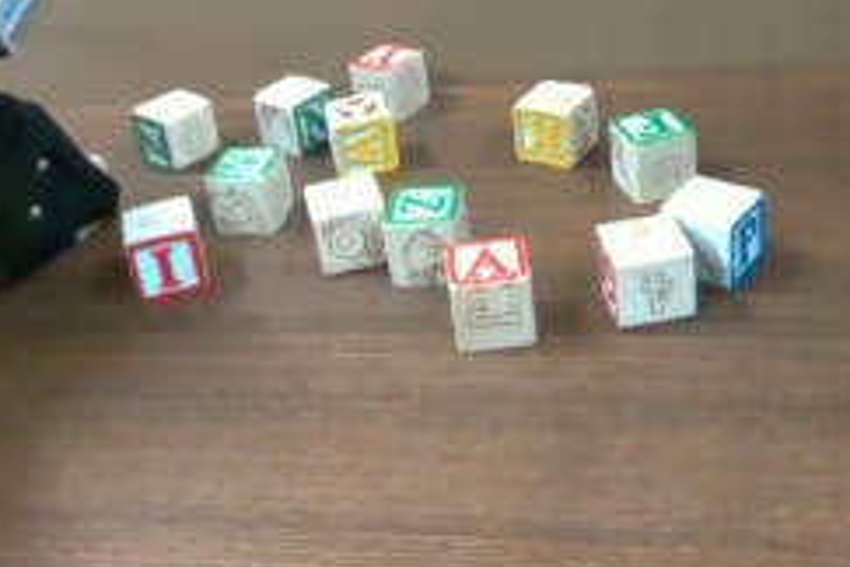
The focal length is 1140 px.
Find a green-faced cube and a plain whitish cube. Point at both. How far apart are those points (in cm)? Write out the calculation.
Green-faced cube: pixel (425, 222), depth ~ 45.6 cm
Plain whitish cube: pixel (652, 285), depth ~ 41.6 cm
Difference in the image plane ~ 8.7 cm
Depth difference = 45.6 - 41.6 = 4.0 cm
Straight-line distance = sqrt(difference in the image plane**2 + depth difference**2) = sqrt(8.7**2 + 4.0**2) = 9.6 cm
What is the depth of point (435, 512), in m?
0.35
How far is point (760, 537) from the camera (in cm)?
32.8
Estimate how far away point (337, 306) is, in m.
0.46
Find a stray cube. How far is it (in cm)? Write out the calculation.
Pixel: (722, 211)
Edges: (697, 176), (755, 276)
Size in pixels = sqrt((755 - 697)**2 + (276 - 176)**2) = 116 px
Physical size ~ 4.5 cm
Depth = focal length * physical size / size in pixels = 1140 * 4.5 / 116 = 44.2 cm
